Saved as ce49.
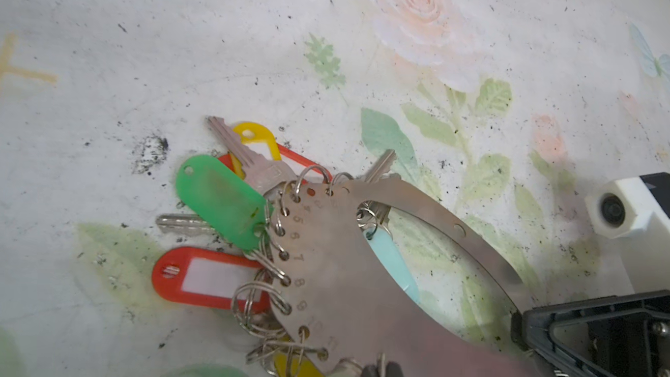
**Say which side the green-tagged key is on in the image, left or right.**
left

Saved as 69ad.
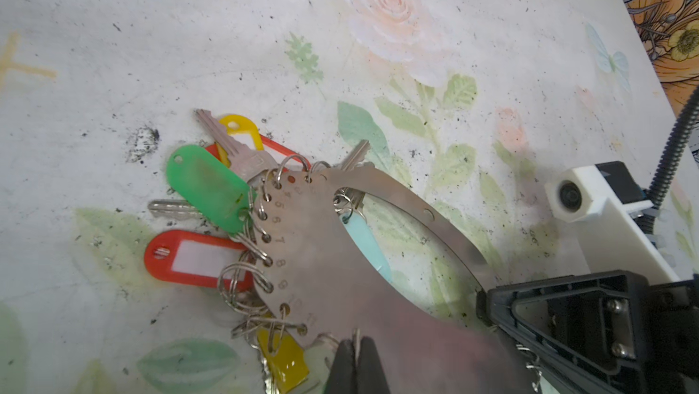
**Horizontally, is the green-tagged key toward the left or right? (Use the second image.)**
left

